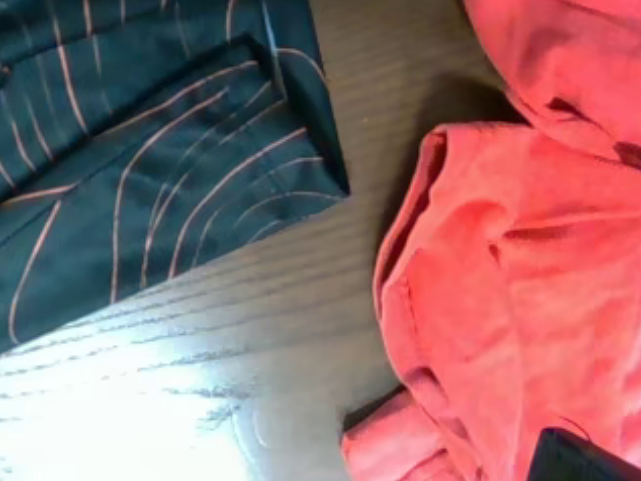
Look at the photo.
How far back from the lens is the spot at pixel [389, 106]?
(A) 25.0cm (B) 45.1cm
(A)
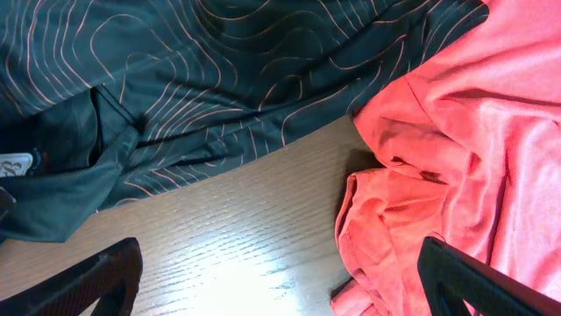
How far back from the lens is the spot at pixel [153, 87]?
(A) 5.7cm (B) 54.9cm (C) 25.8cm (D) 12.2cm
(C)
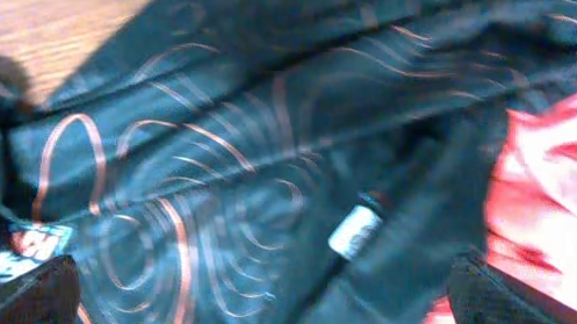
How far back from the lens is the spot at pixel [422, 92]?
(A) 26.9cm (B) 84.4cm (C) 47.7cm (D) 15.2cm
(A)
